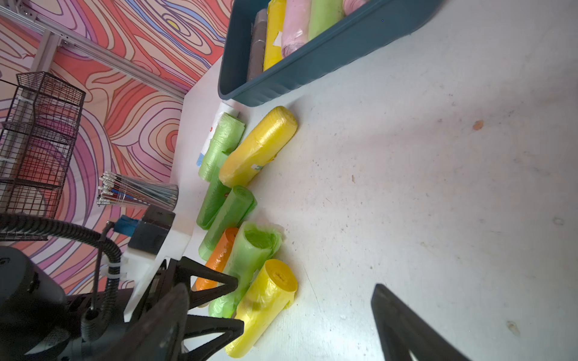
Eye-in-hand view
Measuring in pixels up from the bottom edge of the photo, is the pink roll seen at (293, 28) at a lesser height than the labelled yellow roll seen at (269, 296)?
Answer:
no
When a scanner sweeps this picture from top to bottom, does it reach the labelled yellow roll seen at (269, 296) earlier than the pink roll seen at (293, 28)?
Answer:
no
